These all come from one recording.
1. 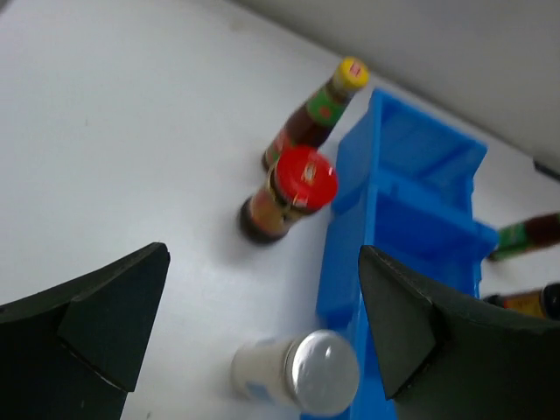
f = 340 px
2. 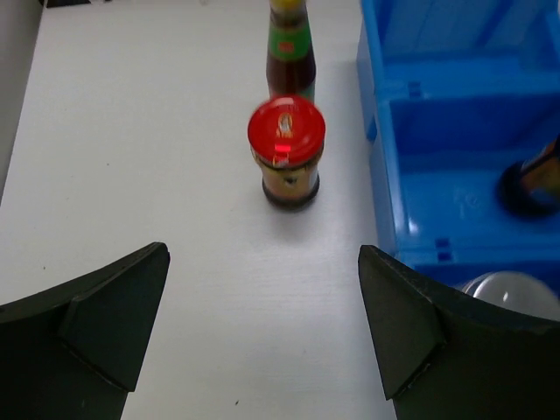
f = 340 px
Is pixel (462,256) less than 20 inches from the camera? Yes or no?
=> Yes
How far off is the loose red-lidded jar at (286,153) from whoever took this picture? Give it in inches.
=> 11.0 inches
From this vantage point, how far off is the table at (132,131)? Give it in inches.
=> 18.0 inches
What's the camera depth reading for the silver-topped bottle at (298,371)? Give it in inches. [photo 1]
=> 9.6 inches
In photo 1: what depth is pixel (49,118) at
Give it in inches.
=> 15.3 inches
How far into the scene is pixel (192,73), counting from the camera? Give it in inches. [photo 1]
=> 19.4 inches
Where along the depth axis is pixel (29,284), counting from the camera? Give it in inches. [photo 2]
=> 15.9 inches
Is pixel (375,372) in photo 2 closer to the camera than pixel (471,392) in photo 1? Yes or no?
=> No
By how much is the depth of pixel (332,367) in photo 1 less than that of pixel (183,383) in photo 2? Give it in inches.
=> 4.0 inches
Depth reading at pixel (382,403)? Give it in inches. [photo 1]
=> 16.4 inches
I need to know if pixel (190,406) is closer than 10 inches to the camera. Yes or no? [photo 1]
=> No
